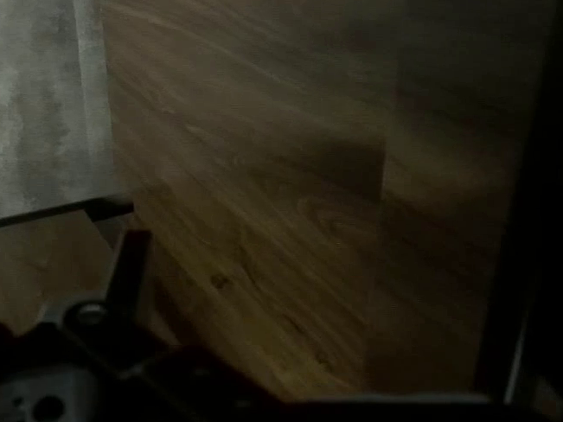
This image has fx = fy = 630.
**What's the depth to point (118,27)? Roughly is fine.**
66 cm, roughly.

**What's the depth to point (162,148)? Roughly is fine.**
63 cm, roughly.

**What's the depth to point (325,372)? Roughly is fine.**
45 cm, roughly.

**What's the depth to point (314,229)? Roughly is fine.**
42 cm, roughly.

